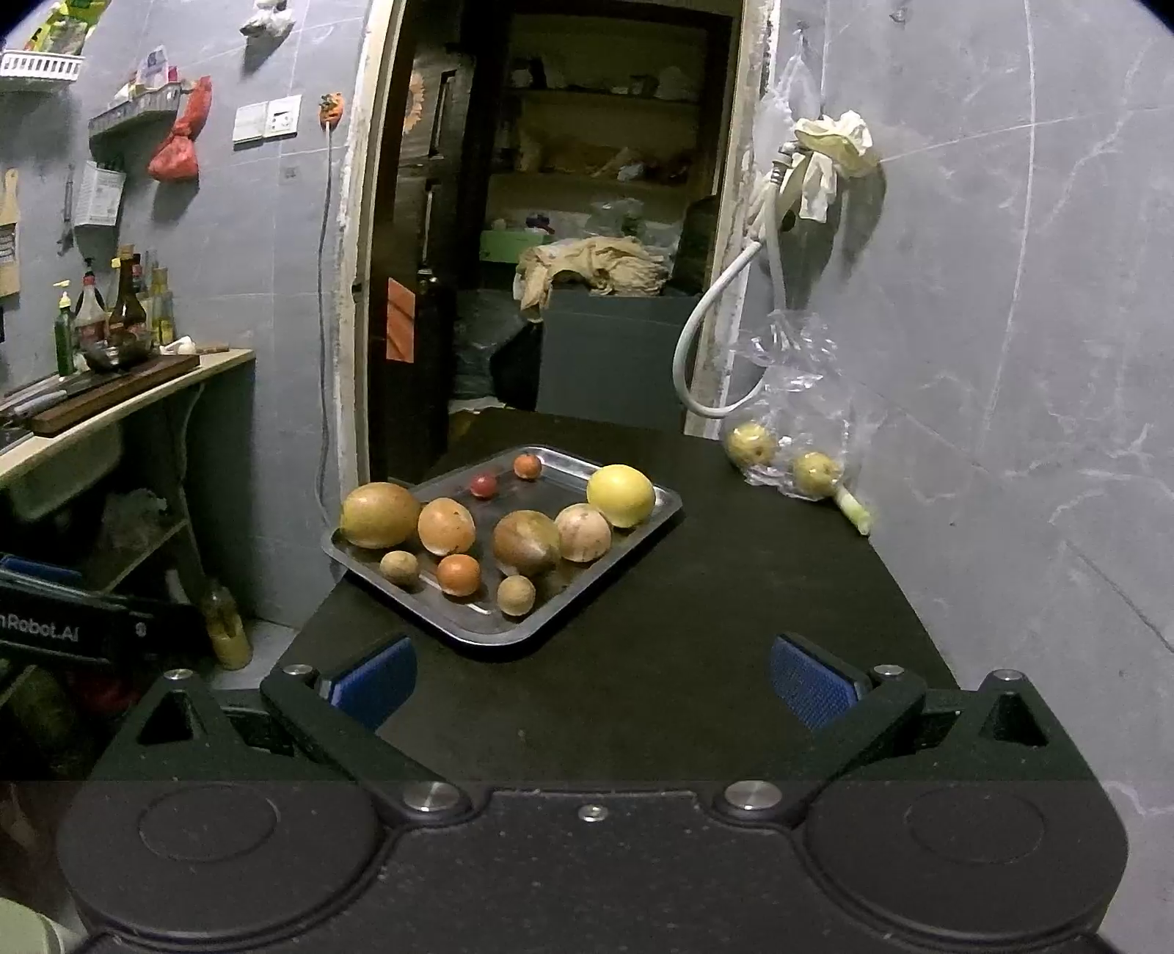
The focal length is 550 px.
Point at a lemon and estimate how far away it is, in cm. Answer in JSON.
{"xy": [621, 492], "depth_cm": 48.1}
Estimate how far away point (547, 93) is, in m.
1.761
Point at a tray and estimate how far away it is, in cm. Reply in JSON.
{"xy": [475, 621], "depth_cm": 36.5}
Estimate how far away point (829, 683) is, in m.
0.101
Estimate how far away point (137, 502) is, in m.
0.936
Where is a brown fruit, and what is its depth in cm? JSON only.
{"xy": [523, 534], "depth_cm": 38.2}
